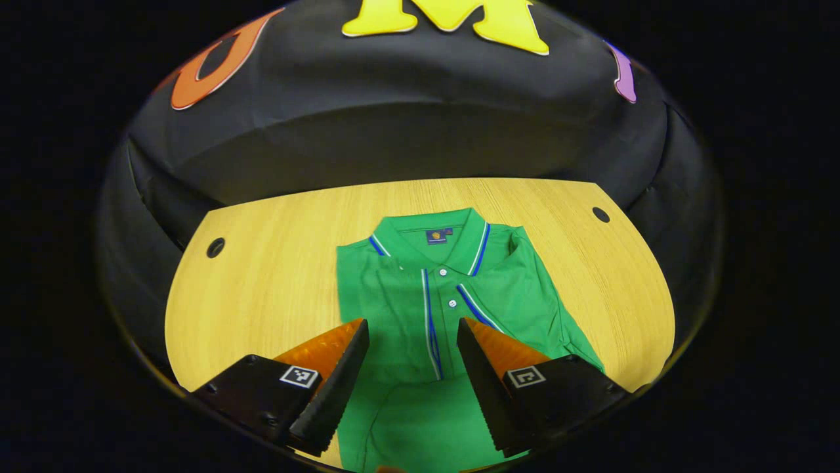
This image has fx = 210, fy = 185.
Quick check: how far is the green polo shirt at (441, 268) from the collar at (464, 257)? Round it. 4 centimeters
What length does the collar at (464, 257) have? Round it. 16 centimeters
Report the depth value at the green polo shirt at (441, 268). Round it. 26 centimeters
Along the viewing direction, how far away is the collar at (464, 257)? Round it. 27 centimeters
